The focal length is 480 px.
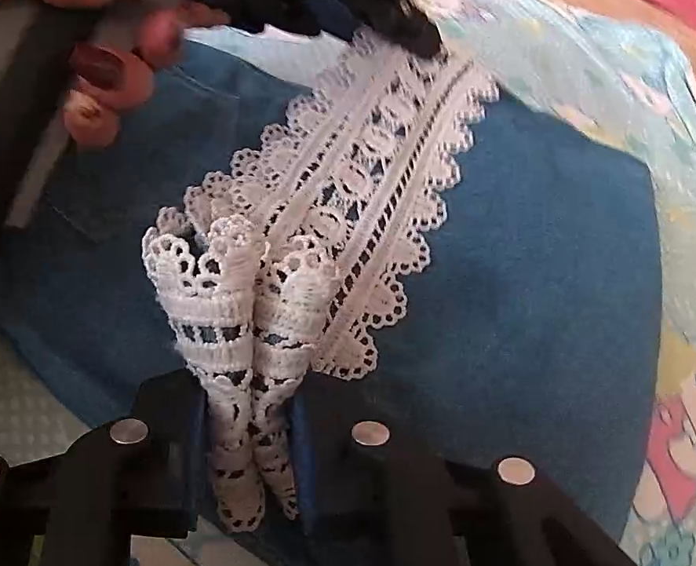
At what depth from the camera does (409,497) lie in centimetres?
6.9

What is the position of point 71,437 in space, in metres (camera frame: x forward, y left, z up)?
(0.138, 0.090, -0.056)

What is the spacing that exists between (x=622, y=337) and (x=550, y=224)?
0.186 ft

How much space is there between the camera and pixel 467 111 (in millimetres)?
199

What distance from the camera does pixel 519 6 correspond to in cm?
37.5

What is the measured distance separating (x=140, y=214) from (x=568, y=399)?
0.17 meters

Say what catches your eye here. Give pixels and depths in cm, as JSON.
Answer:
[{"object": "blue denim pants", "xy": [528, 254], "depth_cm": 18.2}]

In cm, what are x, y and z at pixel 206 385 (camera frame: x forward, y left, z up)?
(9.3, 2.8, -2.1)

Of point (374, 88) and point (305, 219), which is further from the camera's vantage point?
point (374, 88)

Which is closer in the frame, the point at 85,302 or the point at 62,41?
the point at 62,41

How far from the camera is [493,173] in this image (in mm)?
195

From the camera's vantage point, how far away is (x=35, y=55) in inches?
3.51

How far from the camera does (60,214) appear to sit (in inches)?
6.31

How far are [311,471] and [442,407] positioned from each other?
7.8 cm

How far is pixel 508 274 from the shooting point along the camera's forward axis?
0.576 ft

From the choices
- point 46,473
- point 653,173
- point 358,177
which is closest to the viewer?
point 46,473

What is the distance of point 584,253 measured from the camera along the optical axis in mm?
187

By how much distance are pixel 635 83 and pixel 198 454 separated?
427mm
